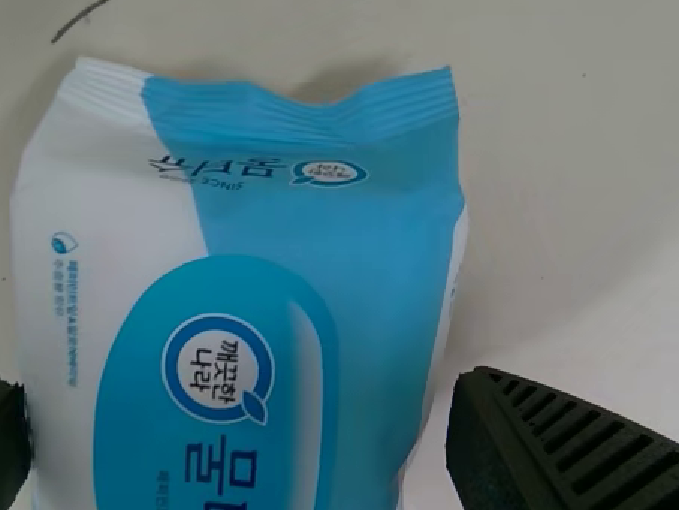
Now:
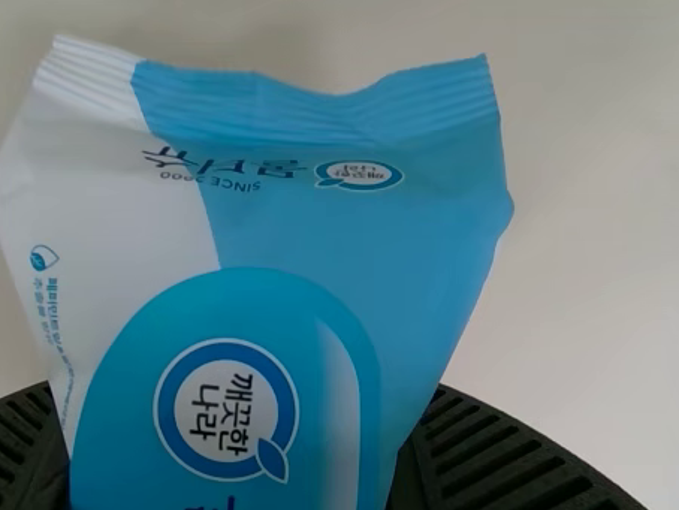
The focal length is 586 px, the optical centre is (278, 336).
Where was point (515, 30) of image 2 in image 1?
out of view
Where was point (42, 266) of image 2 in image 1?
moved
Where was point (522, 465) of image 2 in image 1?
on the gripper
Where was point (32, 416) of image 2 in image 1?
on the gripper
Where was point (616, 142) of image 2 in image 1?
out of view
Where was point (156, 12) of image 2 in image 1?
out of view
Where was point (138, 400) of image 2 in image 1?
moved
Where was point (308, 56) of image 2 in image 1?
out of view
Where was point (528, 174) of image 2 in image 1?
out of view
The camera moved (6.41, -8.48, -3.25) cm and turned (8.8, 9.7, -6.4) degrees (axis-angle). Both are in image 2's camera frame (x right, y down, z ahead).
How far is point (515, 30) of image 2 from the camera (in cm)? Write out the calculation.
Same point in image 1: out of view, so can't triangulate
Depth ≈ 15.5 cm
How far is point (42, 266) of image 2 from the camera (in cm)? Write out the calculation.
Same point in image 1: it moved, so can't triangulate
Depth ≈ 9.0 cm
